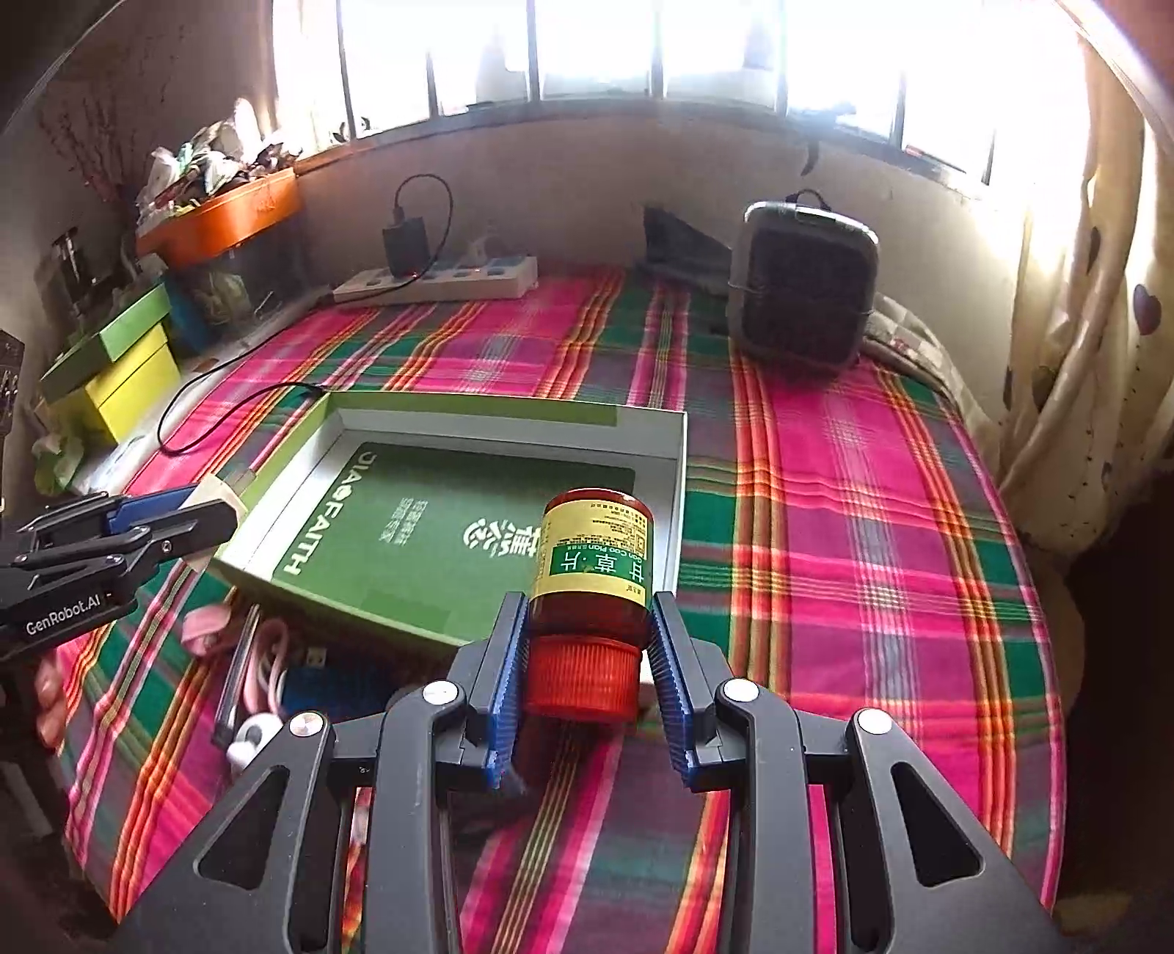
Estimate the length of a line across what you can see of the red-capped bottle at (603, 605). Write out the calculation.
Actual span ≈ 2.8 cm
Opposite edges: (531, 600), (648, 609)
Span in the image = √((648 - 531)² + (609 - 600)²) = 117 px
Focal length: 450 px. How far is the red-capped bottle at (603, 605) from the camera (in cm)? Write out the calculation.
Depth = focal length × actual span / span in the image = 450 × 2.8 / 117 = 10.8 cm
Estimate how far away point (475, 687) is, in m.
0.078
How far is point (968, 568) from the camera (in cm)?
19.7
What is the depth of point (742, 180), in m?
0.382
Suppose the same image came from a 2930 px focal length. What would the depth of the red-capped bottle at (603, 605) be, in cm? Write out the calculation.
Depth = focal length × actual span / span in the image = 2930 × 2.8 / 117 = 70.1 cm
